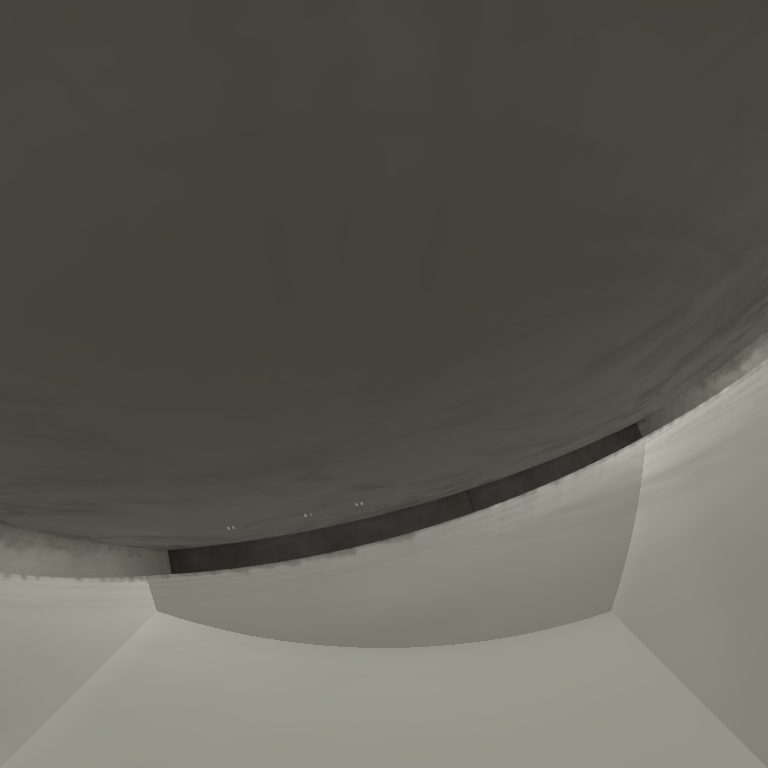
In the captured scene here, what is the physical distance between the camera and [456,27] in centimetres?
6.8

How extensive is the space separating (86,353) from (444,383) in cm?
32.2

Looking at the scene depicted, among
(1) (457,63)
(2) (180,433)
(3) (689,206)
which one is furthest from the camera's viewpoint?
(2) (180,433)

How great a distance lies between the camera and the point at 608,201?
0.524 ft

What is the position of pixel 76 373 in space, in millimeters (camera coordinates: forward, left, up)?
(165, 215, 7)

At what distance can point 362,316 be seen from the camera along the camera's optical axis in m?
0.21

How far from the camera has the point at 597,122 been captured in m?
0.11

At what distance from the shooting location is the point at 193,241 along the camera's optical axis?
12.6cm

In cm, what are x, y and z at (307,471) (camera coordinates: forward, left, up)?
(53.5, 12.7, -14.5)

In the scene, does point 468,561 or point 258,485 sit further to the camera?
point 258,485

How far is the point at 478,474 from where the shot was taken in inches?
53.63

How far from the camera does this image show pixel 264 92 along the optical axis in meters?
0.08

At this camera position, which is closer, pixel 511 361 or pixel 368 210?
pixel 368 210

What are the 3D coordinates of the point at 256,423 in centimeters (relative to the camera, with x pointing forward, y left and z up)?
(31.6, 12.7, -3.9)

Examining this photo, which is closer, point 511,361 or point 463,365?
point 463,365

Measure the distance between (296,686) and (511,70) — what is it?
20.1 centimetres

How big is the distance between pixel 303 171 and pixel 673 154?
0.23 m

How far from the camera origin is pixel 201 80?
0.07 m

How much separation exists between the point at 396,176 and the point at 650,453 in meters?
0.44

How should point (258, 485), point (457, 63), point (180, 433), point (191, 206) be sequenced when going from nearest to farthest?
1. point (457, 63)
2. point (191, 206)
3. point (180, 433)
4. point (258, 485)

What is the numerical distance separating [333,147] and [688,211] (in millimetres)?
287

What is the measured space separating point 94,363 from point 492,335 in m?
0.31

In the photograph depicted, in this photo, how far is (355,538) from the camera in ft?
6.14
